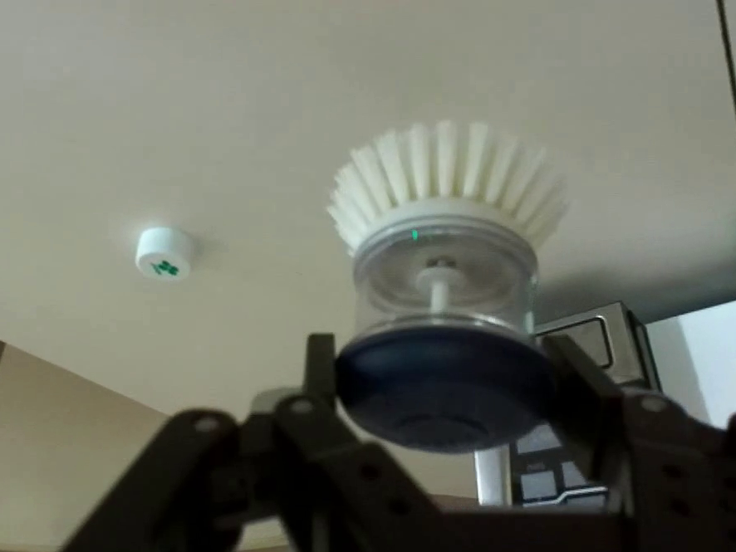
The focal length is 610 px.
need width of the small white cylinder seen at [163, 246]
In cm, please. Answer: 3.1 centimetres.
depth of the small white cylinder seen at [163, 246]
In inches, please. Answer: 12.5 inches.
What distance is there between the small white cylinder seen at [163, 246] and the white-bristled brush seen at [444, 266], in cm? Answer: 19.6 centimetres.
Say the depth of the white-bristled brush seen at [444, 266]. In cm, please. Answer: 16.2 centimetres.
